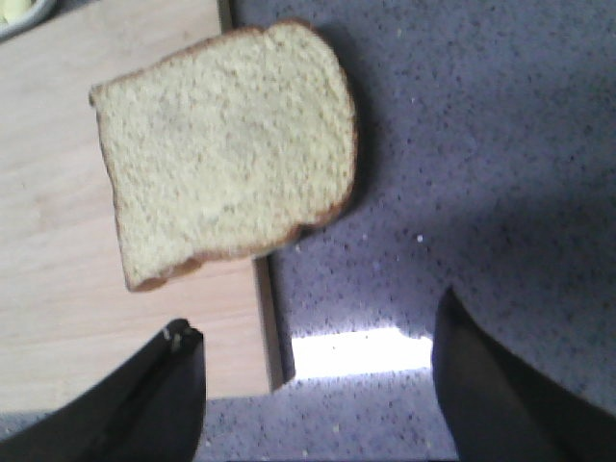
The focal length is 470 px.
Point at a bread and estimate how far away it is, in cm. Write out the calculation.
Position in the image: (229, 139)
Opposite edges: (195, 45), (258, 253)
Apparent size = √((258 - 195)² + (253 - 45)²) = 217 px
Actual size ≈ 11.9 cm
Depth = focal length · actual size / apparent size = 470 · 11.9 / 217 = 25.8 cm
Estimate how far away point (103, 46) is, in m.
0.300
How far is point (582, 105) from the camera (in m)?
0.220
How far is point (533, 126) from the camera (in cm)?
22.6
